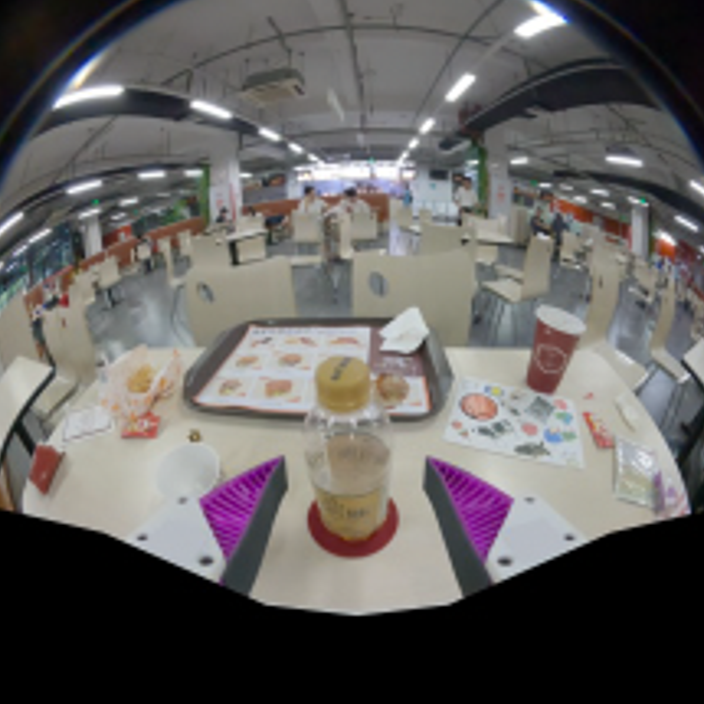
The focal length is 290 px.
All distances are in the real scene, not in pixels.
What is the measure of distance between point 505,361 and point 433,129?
23.787 ft

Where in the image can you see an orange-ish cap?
[345, 384]

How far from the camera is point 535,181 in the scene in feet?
17.470

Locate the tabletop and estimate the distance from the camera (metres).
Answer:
[482,456], 0.303 metres

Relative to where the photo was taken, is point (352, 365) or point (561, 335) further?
point (561, 335)

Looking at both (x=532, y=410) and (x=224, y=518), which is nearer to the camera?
(x=224, y=518)

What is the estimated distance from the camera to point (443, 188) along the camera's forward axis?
21.730 feet

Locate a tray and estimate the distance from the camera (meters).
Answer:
[293,365], 0.475 meters

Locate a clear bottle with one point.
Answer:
[352,460]

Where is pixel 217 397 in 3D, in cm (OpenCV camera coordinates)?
(-21.1, 7.1, 41.0)

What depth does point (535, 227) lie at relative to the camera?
5102 millimetres

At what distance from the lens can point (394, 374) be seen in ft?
1.451

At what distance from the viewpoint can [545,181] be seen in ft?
17.023

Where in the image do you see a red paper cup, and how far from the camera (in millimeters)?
[551,345], 342 millimeters

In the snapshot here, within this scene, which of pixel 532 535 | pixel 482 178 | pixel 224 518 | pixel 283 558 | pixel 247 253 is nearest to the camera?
pixel 532 535

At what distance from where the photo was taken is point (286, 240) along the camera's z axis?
5.949 meters

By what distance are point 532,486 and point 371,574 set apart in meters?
0.203

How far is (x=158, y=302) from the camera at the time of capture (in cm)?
340.6

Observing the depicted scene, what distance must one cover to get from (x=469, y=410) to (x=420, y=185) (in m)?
8.001

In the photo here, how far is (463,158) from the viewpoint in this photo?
6057 millimetres

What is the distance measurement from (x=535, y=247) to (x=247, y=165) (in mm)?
7613

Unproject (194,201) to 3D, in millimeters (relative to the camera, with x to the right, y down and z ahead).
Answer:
(-4226, -4030, 5981)
